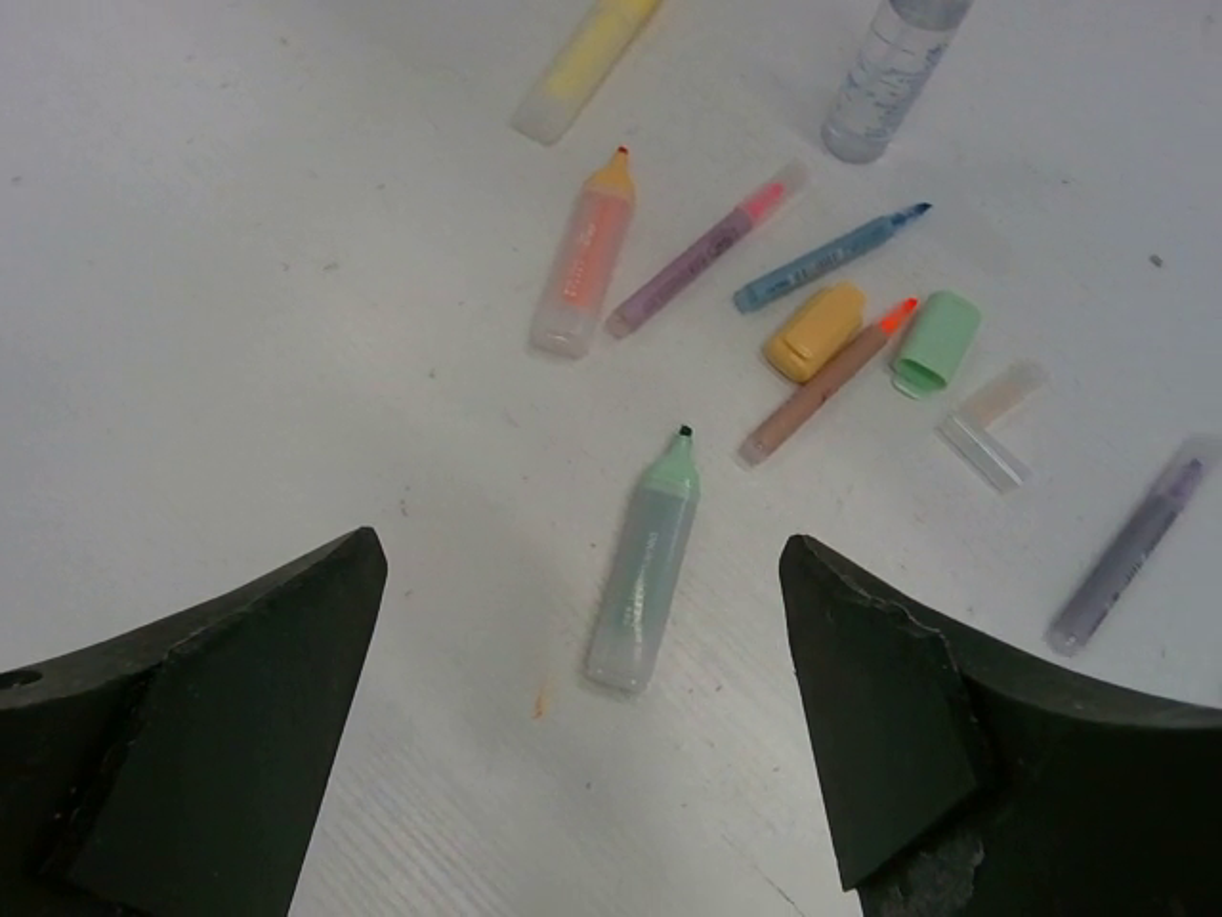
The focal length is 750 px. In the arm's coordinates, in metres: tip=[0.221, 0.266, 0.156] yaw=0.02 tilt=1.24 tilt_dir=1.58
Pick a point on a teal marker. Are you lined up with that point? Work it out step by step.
Teal marker: at (638, 593)
Spot straight below the gripper: (573, 640)
Gap right in the picture ≈ 0.022 m
Gap up in the picture ≈ 0.016 m
Picture right, in the arm's axes = (cos(yaw), sin(yaw)) = (cos(0.02), sin(0.02)) = (1.000, 0.020)
Picture up, in the arm's axes = (-sin(yaw), cos(yaw)) = (-0.020, 1.000)
Move = gap right × picture right + gap up × picture up = 0.022 × (1.000, 0.020) + 0.016 × (-0.020, 1.000) = (0.022, 0.016) m
Target = tip + move = (0.221, 0.266) + (0.022, 0.016) = (0.243, 0.282) m
Distance to move = √(0.022² + 0.016²) = 0.027 m
Lined up (within 0.02 m)? 0.027 ≥ 0.02, so no
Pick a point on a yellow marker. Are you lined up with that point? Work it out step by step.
Yellow marker: at (579, 67)
Spot straight below the gripper: (573, 640)
Gap right in the picture ≈ -0.006 m
Gap up in the picture ≈ 0.254 m
Picture right, in the arm's axes = (cos(yaw), sin(yaw)) = (cos(0.02), sin(0.02)) = (1.000, 0.020)
Picture up, in the arm's axes = (-sin(yaw), cos(yaw)) = (-0.020, 1.000)
Move = gap right × picture right + gap up × picture up = -0.006 × (1.000, 0.020) + 0.254 × (-0.020, 1.000) = (-0.011, 0.254) m
Target = tip + move = (0.221, 0.266) + (-0.011, 0.254) = (0.210, 0.520) m
Distance to move = √((-0.011)² + 0.254²) = 0.254 m
Lined up (within 0.02 m)? 0.254 ≥ 0.02, so no
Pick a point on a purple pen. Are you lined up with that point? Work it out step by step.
Purple pen: at (787, 182)
Spot straight below the gripper: (573, 640)
Gap right in the picture ≈ 0.090 m
Gap up in the picture ≈ 0.204 m
Picture right, in the arm's axes = (cos(yaw), sin(yaw)) = (cos(0.02), sin(0.02)) = (1.000, 0.020)
Picture up, in the arm's axes = (-sin(yaw), cos(yaw)) = (-0.020, 1.000)
Move = gap right × picture right + gap up × picture up = 0.090 × (1.000, 0.020) + 0.204 × (-0.020, 1.000) = (0.086, 0.206) m
Target = tip + move = (0.221, 0.266) + (0.086, 0.206) = (0.307, 0.472) m
Distance to move = √(0.086² + 0.206²) = 0.223 m
Lined up (within 0.02 m)? 0.223 ≥ 0.02, so no
